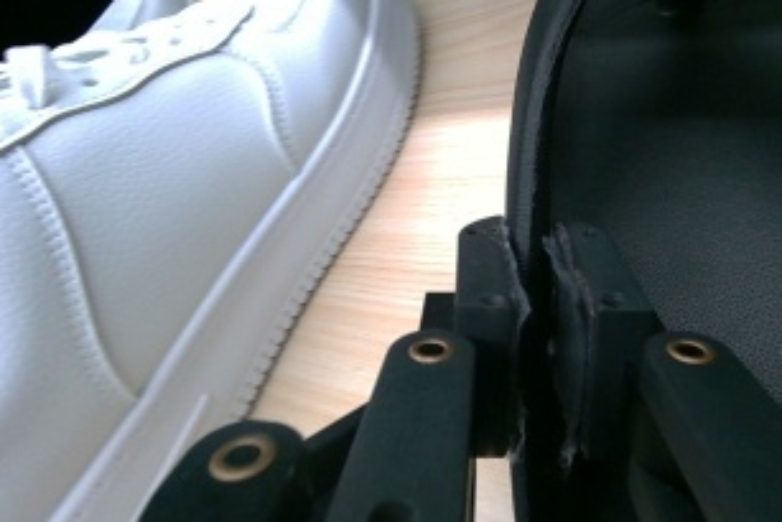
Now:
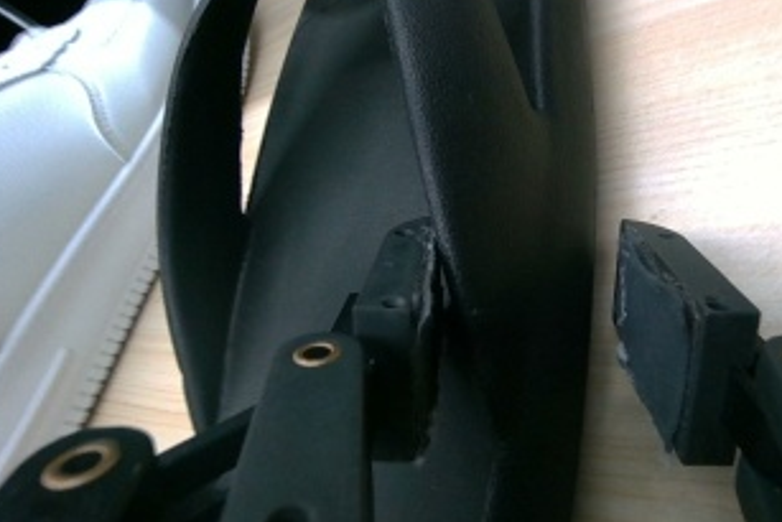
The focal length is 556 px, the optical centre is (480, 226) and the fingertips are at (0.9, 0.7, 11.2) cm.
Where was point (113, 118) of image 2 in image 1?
[290, 119]
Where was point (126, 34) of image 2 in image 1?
[306, 20]
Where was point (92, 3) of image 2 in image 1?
out of view
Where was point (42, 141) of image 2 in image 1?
[214, 139]
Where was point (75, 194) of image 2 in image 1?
[241, 208]
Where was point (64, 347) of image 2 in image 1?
[207, 392]
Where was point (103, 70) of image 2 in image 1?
[282, 60]
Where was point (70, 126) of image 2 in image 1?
[244, 124]
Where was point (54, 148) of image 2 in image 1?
[227, 149]
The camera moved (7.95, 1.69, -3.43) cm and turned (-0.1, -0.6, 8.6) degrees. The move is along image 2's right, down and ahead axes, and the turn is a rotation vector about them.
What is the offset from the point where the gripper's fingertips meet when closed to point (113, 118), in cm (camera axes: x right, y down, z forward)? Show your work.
Same point in image 1: (290, 119)
Lens distortion: small
Corrected for the turn = (290, 119) rotated by (0.1, 0.6, -8.6) degrees = (283, 147)
Shift in x = 283 - 113 = 170 px
Pixels from centre = 283 - 480 = -197 px
Depth = (focal length * move right - pixels from centre * move ahead) / shift = (556 * 7.95 - (-197) * (-3.43)) / 170 = (4420.2 - 675.71) / 170 = 3744.49 / 170 = 22.0 cm
Right of the camera: about -14.7 cm
Down from the camera: about -4.3 cm
Offset = (right, down, depth) - fingertips = (-14.7, -4.3, 22.0) - (0.9, 0.7, 11.2) = (-15.6, -5.0, 10.8) cm
Between the fingers? no
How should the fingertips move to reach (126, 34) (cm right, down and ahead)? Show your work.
Same point in image 1: (306, 20)
Lens distortion: small
Corrected for the turn = (306, 20) rotated by (0.1, 0.6, -8.6) degrees = (283, 47)
Shift in x = 283 - 126 = 157 px
Pixels from centre = 283 - 480 = -197 px
Depth = (focal length * move right - pixels from centre * move ahead) / shift = (556 * 7.95 - (-197) * (-3.43)) / 157 = (4420.2 - 675.71) / 157 = 3744.49 / 157 = 23.9 cm
Right of the camera: about -15.4 cm
Down from the camera: about -8.3 cm
Offset = (right, down, depth) - fingertips = (-15.4, -8.3, 23.9) - (0.9, 0.7, 11.2) = (-16.3, -9.0, 12.7) cm
Between the fingers? no
